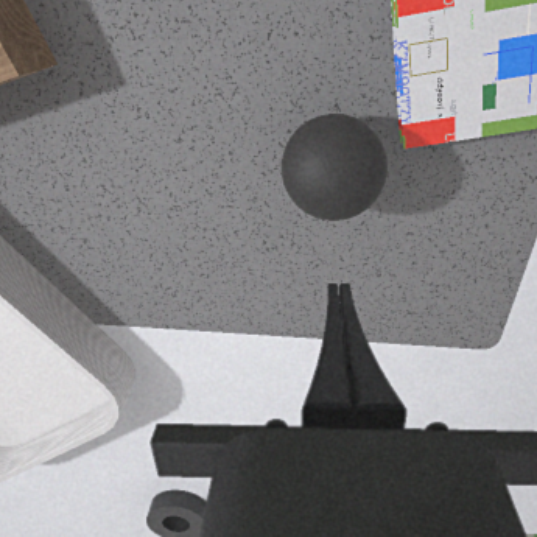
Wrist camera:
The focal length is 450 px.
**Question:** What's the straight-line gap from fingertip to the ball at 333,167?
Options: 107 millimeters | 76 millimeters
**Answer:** 107 millimeters

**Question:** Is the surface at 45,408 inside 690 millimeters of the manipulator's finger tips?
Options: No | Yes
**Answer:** Yes

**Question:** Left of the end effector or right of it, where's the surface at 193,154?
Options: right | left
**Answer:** left

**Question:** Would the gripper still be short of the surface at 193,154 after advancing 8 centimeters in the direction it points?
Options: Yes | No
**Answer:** Yes

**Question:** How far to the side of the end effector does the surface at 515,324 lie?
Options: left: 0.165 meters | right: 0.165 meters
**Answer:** right: 0.165 meters

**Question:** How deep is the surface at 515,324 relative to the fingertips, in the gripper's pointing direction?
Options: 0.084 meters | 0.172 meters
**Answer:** 0.172 meters

